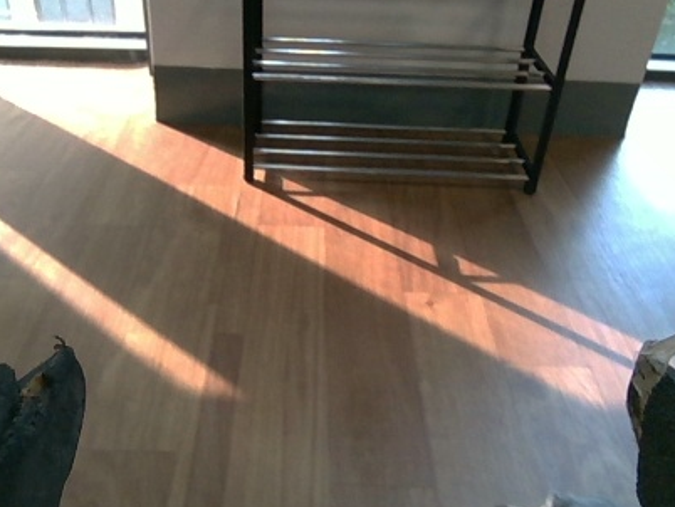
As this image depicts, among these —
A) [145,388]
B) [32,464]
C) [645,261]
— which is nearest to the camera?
[32,464]

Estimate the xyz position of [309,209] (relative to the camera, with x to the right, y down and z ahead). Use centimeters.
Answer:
(-4.4, -6.9, 103.1)

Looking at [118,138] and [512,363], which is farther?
[118,138]

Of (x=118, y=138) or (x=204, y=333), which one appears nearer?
(x=204, y=333)

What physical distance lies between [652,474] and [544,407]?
0.69 meters

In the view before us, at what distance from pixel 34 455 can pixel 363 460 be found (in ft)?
2.05

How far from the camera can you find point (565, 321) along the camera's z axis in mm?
852

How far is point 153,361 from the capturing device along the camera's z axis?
0.76 metres

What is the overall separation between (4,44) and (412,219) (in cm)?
112.4

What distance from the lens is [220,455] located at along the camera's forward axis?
0.67 metres

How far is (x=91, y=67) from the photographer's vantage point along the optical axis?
59.28 inches

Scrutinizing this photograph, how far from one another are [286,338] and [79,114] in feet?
2.53

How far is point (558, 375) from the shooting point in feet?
2.56

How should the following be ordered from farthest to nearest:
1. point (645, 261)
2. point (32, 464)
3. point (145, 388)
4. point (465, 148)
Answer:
1. point (465, 148)
2. point (645, 261)
3. point (145, 388)
4. point (32, 464)

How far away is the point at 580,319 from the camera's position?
0.86 metres

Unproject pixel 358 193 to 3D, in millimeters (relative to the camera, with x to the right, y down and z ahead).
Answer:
(32, -96, 1077)

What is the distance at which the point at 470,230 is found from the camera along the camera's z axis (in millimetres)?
1002

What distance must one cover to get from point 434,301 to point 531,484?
26.8 cm

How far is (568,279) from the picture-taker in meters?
0.92

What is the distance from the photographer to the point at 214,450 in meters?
0.67

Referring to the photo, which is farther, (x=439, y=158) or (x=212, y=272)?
(x=439, y=158)

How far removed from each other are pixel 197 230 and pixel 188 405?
0.33 m

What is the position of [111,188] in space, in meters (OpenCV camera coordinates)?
(-0.368, -0.105, 1.064)
